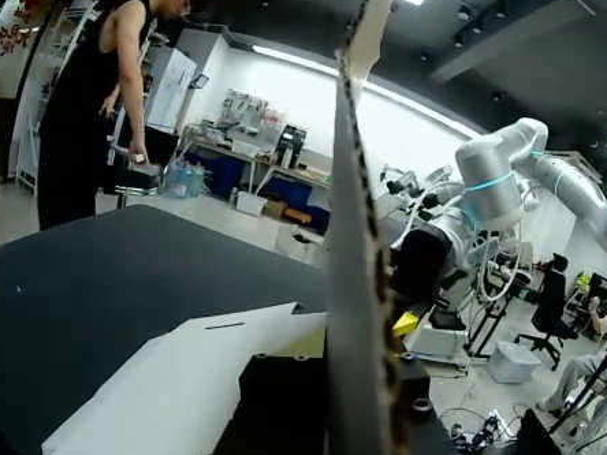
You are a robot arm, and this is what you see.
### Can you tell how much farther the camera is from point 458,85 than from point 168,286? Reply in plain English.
Point 458,85 sits deeper in the scene than point 168,286, by 11.5ft.

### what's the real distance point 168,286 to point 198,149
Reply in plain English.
A straight line from point 168,286 to point 198,149 would be 14.7ft long.

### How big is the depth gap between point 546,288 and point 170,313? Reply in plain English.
The depth offset of point 546,288 relative to point 170,313 is 5.8ft.

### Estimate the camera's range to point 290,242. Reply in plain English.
Point 290,242 lies at roughly 8.1ft from the camera.

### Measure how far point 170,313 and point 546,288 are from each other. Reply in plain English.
The direct distance between point 170,313 and point 546,288 works out to 10.5ft.

